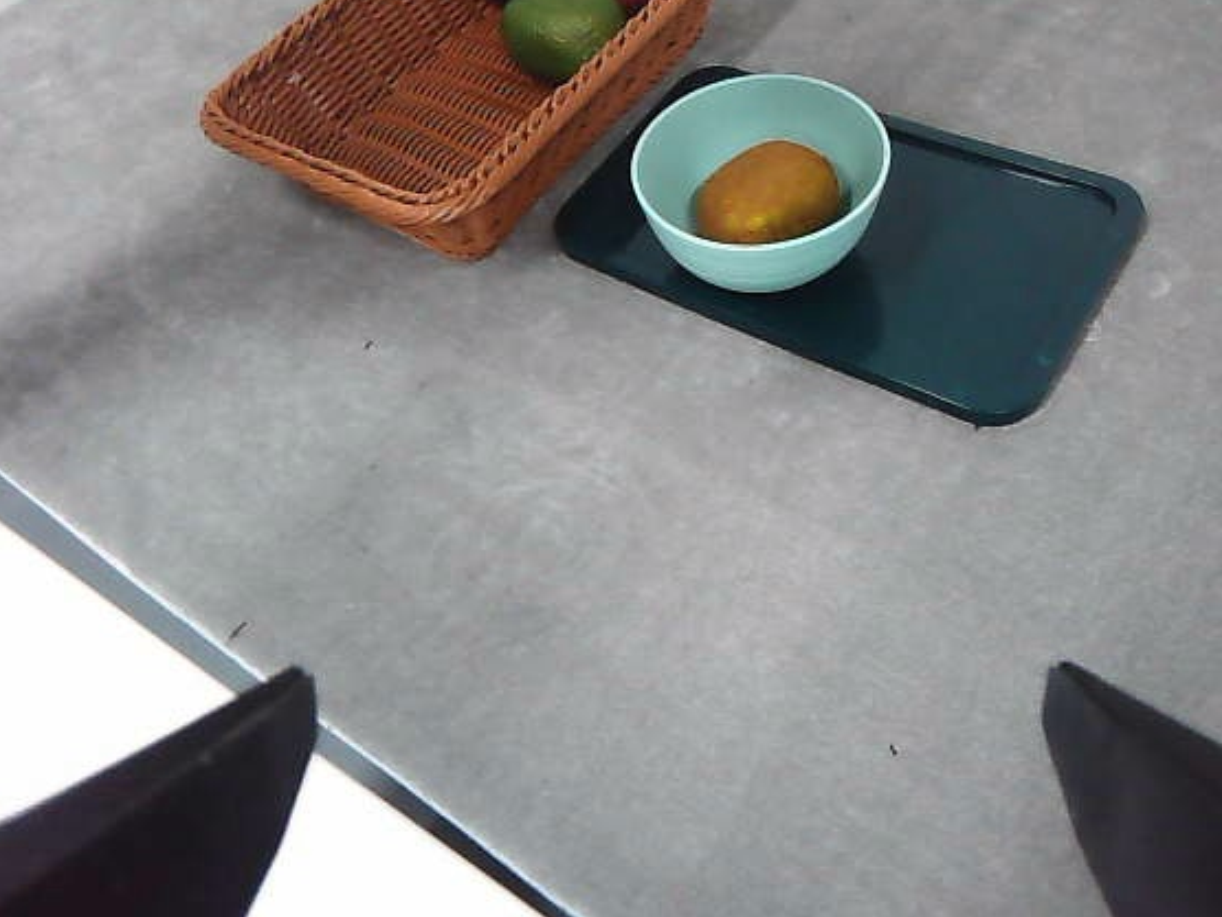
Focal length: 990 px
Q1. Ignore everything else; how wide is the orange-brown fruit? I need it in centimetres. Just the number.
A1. 7.1

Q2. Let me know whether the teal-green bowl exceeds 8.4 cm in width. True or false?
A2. true

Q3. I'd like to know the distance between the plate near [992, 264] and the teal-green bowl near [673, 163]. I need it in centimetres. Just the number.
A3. 16.3

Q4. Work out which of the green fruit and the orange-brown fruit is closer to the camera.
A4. orange-brown fruit

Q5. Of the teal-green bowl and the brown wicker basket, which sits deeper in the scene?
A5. brown wicker basket

